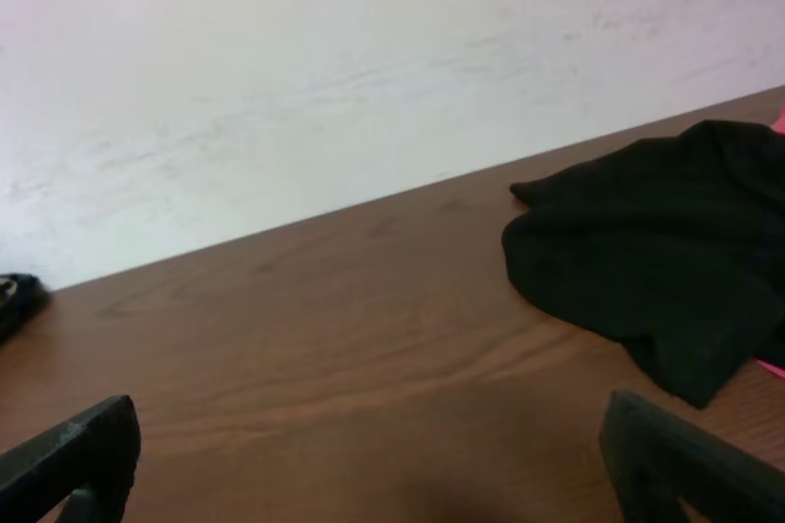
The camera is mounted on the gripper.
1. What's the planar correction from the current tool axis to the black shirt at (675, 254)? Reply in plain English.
The gripper should go 22 centimetres to the right and 6 centimetres down.
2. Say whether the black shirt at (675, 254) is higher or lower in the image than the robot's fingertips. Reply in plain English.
In the image, the black shirt at (675, 254) appears higher than the robot's fingertips.
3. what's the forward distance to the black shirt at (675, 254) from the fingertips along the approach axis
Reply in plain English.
Around 24 centimetres to go.
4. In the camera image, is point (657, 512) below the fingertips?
Yes.
